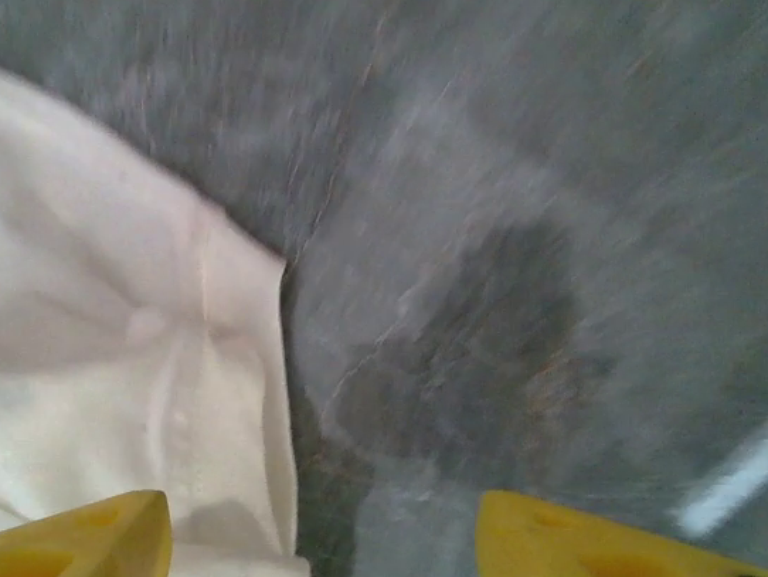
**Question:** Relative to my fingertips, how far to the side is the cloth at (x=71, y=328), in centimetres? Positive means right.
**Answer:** -7

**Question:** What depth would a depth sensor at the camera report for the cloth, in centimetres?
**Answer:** 16

